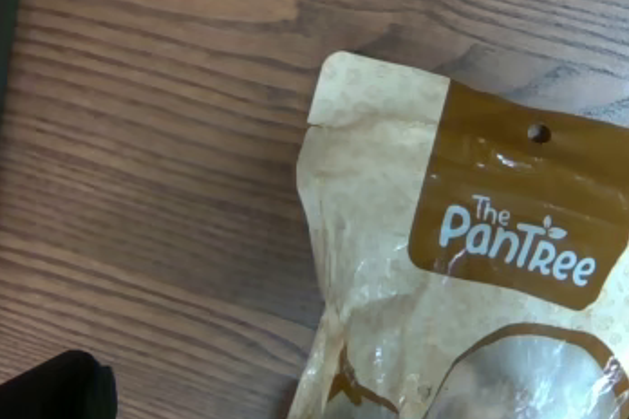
The brown paper snack pouch near (530, 230) never gets reached by a sideways scan starting at the image centre if the scan goes which way, right or left?
left

With sorted(objs, key=lambda o: o.x), would the brown paper snack pouch near (530, 230) appear after or before a detection at the image's centre column?
after

